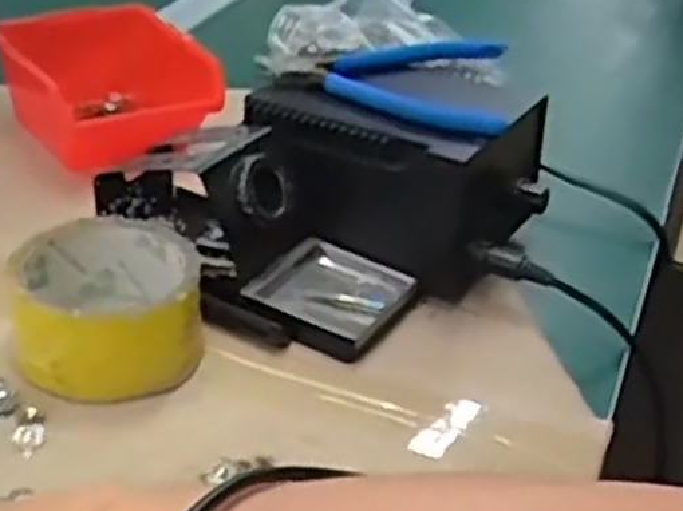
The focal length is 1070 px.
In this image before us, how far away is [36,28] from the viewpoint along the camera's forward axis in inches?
29.68

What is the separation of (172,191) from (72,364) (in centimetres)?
17.9

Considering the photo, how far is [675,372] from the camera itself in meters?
0.947

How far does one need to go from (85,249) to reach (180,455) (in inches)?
5.11

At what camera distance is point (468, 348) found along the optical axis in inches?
21.47

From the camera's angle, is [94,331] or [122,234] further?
[122,234]

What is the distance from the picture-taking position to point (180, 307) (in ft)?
1.595

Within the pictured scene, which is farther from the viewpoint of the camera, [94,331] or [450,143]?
[450,143]

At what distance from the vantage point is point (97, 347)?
18.58 inches

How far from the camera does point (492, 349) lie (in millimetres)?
546

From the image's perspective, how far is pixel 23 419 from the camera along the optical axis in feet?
1.535

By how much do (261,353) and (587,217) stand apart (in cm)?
25.4

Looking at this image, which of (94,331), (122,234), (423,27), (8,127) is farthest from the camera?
(423,27)

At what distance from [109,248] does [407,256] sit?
15.5cm

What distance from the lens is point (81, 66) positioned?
76.2 centimetres

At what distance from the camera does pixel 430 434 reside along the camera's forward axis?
1.560 ft

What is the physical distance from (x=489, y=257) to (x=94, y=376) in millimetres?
211

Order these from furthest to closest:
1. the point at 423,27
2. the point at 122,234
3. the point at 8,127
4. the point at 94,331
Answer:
the point at 423,27, the point at 8,127, the point at 122,234, the point at 94,331

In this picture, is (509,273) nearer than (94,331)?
No

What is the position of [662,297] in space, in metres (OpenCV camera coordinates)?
(0.260, 0.034, 0.868)

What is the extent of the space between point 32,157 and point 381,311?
10.56 inches

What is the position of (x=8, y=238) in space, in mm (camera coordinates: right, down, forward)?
(-184, -9, 595)

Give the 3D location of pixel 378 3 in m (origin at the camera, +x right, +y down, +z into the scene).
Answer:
(0.029, -0.201, 0.867)
